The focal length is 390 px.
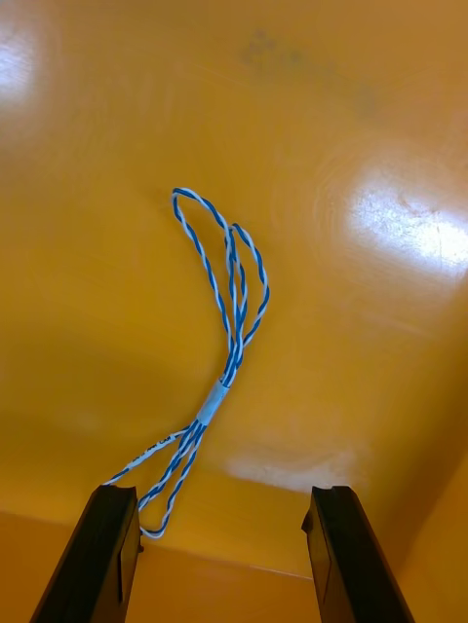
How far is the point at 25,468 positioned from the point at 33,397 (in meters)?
0.034

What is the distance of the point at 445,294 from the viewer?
15.1cm

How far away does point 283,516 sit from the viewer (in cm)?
17.6

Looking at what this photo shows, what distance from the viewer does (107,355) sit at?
148mm

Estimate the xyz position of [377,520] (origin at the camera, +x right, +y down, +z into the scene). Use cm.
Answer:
(7.2, 9.9, 18.1)

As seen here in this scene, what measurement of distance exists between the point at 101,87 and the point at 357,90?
0.085 meters

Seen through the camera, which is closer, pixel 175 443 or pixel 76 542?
pixel 76 542

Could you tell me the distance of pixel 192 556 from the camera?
17.8 centimetres

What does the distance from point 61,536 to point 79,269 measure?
0.386 feet

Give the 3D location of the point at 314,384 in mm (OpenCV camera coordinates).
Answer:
(36, 30, 158)

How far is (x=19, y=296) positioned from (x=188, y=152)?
0.080 m

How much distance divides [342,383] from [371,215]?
0.067m

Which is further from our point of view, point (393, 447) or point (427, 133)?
point (393, 447)

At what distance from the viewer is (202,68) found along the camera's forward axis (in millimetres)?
124

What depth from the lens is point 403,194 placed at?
13.9cm

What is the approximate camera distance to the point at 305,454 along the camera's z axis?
0.548ft

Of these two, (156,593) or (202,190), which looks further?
(156,593)

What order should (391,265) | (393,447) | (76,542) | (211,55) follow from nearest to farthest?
(76,542), (211,55), (391,265), (393,447)

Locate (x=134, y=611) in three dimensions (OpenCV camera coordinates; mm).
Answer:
(-36, 119, 151)

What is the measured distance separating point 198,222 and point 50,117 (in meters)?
0.059

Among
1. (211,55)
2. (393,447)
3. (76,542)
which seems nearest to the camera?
(76,542)

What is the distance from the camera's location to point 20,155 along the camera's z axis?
0.418ft

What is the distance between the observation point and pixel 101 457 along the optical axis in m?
0.160
